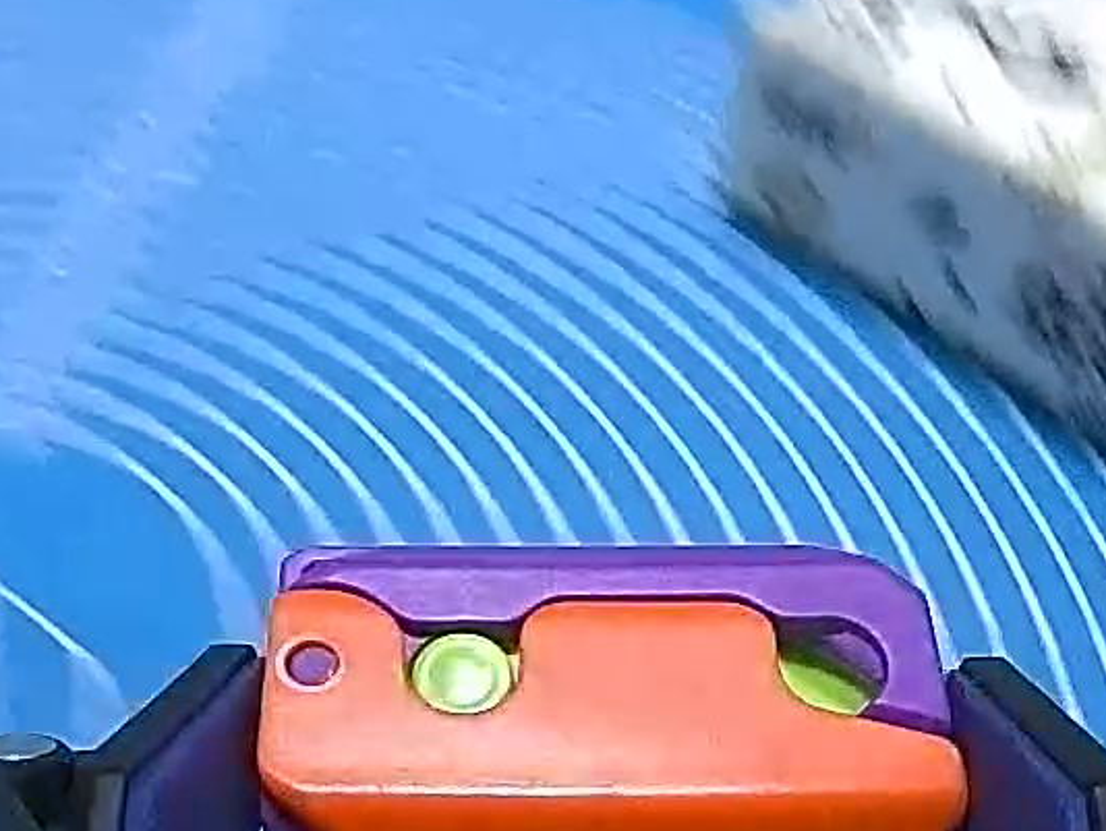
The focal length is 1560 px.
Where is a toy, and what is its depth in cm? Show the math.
Pixel: (616, 740)
Opposite edges: (255, 737), (955, 734)
Size in the image = sqrt((955 - 255)^2 + (737 - 734)^2) = 700 px
True size ≈ 5.8 cm
Depth = focal length * true size / size in the image = 1560 * 5.8 / 700 = 12.9 cm
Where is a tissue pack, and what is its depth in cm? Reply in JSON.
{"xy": [1061, 160], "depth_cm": 29.0}
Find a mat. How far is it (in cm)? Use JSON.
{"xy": [419, 202], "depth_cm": 35.0}
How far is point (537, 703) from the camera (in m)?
0.13
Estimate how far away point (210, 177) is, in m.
0.35
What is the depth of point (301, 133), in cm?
36.8
